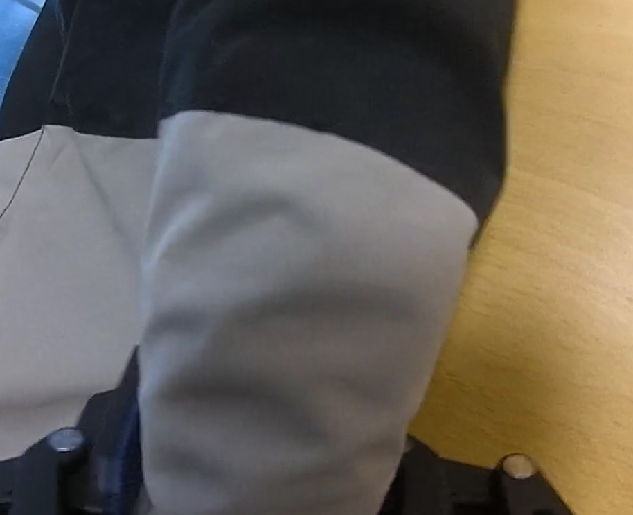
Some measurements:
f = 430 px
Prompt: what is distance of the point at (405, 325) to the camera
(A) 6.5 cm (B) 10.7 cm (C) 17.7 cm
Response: A

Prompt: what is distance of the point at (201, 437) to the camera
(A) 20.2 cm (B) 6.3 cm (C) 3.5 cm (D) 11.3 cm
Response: B

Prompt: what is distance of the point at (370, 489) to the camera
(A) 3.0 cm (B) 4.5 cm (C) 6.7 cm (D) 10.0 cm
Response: C

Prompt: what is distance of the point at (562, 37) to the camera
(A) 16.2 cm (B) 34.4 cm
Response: A

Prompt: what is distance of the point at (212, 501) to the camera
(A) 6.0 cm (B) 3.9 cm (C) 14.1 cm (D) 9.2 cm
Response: A

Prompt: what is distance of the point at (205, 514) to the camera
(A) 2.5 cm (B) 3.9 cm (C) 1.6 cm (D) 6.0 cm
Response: D

